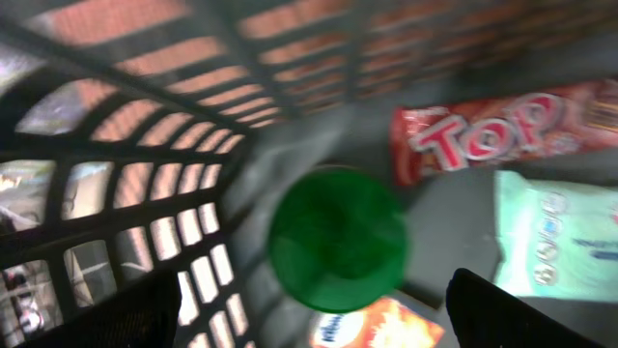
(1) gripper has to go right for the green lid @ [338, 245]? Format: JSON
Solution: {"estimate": true}
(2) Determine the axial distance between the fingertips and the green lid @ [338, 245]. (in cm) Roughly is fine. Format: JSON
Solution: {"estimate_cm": 4}
